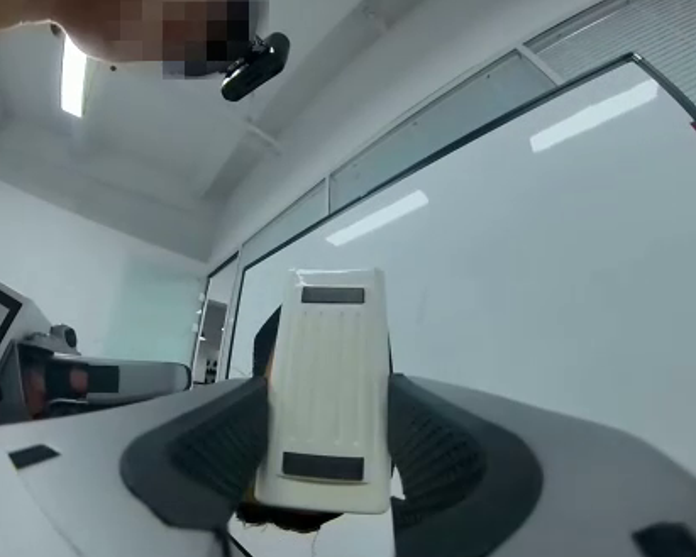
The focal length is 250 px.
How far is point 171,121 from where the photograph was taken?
178.6 cm

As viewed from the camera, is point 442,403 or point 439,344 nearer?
point 442,403

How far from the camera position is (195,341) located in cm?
227.8

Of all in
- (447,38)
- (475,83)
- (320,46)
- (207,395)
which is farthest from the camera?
(320,46)

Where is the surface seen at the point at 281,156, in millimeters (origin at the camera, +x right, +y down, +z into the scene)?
(-538, -1008, 1923)

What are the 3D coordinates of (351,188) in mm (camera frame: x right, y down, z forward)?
(21, -436, 1197)

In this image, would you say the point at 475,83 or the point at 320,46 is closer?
the point at 475,83

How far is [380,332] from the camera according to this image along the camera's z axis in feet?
0.353

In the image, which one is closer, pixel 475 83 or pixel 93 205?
pixel 475 83

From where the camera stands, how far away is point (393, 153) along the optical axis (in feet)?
3.445

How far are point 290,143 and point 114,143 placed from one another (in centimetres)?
204.5

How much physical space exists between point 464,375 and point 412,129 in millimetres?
1036

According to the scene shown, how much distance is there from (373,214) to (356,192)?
0.668 meters

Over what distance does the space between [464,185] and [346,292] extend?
1.287 feet

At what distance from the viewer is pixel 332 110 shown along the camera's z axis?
5.026ft

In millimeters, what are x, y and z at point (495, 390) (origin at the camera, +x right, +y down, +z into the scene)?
(188, 144, 297)

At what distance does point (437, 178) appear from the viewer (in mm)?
450

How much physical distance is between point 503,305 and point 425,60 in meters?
1.327

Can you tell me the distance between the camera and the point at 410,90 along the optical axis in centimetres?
103.2

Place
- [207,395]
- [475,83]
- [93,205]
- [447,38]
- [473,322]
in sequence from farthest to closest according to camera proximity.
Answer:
[93,205]
[447,38]
[475,83]
[473,322]
[207,395]

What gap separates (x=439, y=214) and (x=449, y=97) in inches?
32.66

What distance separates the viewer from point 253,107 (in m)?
1.777

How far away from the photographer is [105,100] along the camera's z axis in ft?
4.684
